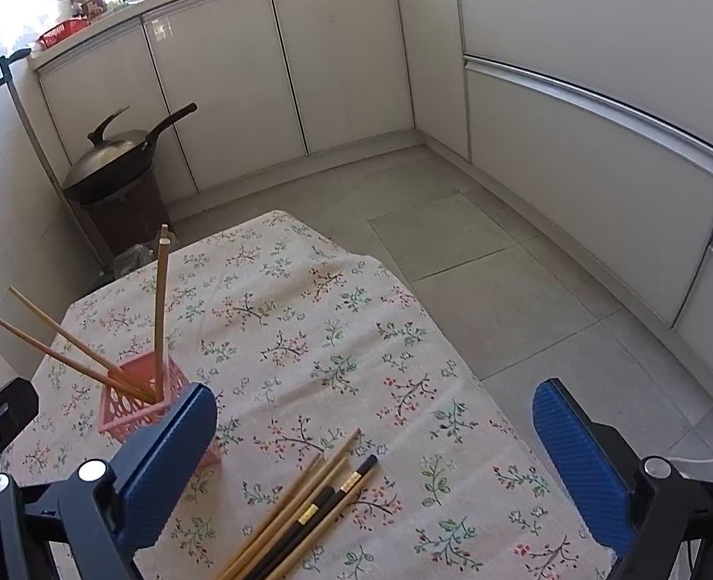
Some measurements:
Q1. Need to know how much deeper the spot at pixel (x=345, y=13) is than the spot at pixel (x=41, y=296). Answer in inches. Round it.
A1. 10

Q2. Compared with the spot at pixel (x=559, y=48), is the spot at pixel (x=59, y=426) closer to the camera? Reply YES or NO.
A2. YES

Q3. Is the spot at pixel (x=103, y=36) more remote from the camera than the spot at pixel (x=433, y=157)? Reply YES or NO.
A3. NO

